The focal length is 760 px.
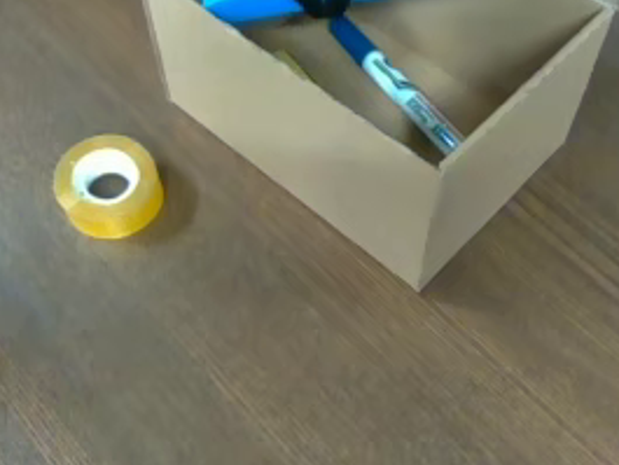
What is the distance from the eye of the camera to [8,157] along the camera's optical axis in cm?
43.7

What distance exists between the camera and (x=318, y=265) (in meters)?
0.39

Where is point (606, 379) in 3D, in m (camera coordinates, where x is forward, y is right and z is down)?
(0.355, 0.140, 0.069)

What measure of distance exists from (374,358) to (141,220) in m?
0.14

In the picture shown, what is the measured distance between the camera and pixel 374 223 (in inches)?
14.41

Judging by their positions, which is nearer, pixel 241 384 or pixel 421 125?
pixel 241 384

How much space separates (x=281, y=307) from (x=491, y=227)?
4.70 inches

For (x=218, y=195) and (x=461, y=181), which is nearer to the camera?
(x=461, y=181)

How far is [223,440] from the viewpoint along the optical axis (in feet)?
1.14

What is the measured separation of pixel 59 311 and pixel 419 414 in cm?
18.2

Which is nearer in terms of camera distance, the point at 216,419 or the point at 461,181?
the point at 461,181

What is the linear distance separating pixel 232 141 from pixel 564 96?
181mm

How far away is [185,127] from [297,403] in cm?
18.0

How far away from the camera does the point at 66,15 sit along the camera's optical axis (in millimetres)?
501

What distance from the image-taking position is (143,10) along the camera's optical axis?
1.643 feet

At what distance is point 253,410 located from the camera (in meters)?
0.35

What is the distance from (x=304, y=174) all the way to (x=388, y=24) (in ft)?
0.46

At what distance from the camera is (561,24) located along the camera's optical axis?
0.37m

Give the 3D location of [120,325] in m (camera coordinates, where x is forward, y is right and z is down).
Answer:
(0.379, -0.092, 0.045)

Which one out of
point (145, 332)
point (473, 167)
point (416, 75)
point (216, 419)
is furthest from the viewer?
point (416, 75)

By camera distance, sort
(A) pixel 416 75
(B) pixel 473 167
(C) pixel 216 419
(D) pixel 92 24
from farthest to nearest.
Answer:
(D) pixel 92 24 → (A) pixel 416 75 → (C) pixel 216 419 → (B) pixel 473 167

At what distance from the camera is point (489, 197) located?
0.37 meters

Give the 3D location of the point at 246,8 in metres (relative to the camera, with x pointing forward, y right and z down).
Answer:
(0.356, -0.029, -0.106)
